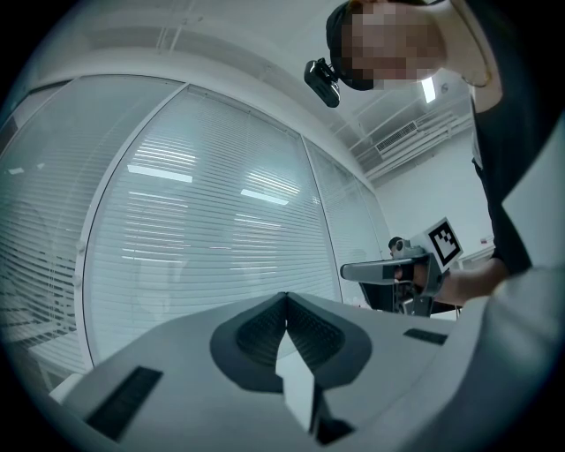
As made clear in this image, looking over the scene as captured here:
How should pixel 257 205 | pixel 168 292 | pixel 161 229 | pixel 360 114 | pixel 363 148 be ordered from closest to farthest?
pixel 168 292 < pixel 161 229 < pixel 257 205 < pixel 360 114 < pixel 363 148

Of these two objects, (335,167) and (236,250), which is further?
(335,167)

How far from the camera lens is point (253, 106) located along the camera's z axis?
0.920m

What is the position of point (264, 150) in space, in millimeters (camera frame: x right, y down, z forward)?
(-124, -484, 785)

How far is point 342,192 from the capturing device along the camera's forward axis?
4.147ft

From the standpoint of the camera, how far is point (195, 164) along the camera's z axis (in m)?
0.490

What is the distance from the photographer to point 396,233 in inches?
81.50

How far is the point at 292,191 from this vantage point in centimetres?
79.8

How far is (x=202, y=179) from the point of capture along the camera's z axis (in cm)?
49.2

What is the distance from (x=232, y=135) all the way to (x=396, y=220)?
9.487ft

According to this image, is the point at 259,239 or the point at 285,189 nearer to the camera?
the point at 259,239

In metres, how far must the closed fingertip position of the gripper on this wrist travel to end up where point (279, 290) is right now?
0.468

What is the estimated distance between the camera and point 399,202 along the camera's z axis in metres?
2.107

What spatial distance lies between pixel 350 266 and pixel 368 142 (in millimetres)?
3354

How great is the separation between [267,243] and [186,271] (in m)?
0.328

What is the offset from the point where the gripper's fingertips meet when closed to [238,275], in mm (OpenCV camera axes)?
(-172, 131, 347)

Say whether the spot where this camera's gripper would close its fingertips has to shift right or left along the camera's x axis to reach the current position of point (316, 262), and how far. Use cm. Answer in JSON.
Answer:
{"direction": "right", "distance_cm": 17.1}

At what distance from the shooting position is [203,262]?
1.320 ft

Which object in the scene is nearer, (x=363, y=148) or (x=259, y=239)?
(x=259, y=239)

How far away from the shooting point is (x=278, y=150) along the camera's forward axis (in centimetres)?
87.8

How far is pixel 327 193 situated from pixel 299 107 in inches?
70.24

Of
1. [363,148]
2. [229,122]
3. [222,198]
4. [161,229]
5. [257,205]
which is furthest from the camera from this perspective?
[363,148]

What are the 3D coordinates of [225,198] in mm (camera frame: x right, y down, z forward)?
(-246, -116, 530)

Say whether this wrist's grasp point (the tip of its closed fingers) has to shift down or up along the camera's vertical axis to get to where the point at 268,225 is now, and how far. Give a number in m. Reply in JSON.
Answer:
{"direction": "up", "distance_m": 0.054}

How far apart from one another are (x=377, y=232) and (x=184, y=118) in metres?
2.209

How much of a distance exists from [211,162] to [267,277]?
0.571 m

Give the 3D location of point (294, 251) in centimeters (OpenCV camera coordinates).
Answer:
(5.3, 12.5, 64.5)
